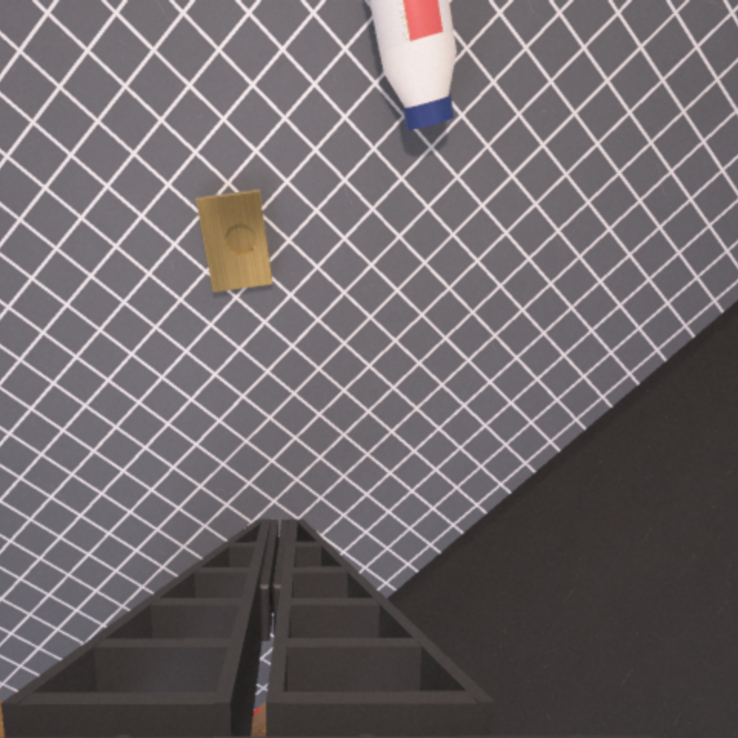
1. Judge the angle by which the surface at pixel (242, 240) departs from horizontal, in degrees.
0
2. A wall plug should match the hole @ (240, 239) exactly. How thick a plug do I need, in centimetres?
2.1
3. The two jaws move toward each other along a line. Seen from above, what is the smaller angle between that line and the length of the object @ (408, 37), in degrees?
75
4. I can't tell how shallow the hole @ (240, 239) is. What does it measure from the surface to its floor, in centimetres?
0.6
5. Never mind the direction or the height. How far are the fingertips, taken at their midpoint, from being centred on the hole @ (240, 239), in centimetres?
4.1
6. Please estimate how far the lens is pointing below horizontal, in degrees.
65
